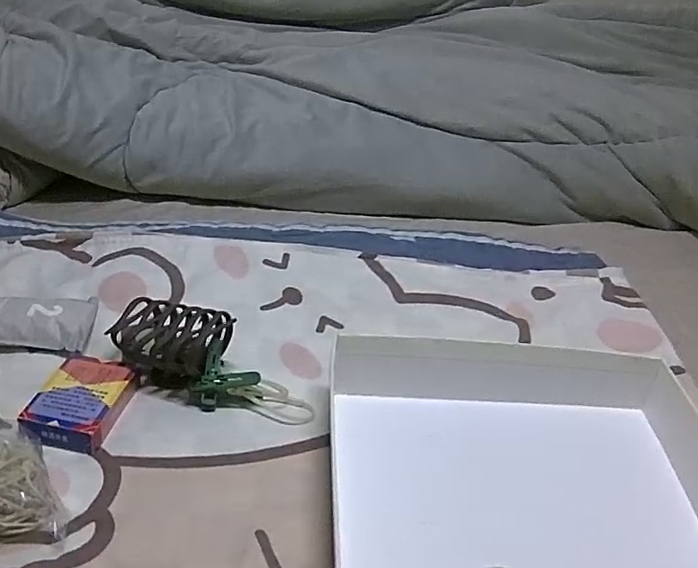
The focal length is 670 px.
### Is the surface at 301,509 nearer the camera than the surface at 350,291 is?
yes

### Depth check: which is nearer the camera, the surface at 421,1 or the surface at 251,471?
the surface at 251,471

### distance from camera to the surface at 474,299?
24.1in

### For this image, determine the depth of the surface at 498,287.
25.0in

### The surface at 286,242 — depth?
24.5in

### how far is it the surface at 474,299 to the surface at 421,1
26.3in

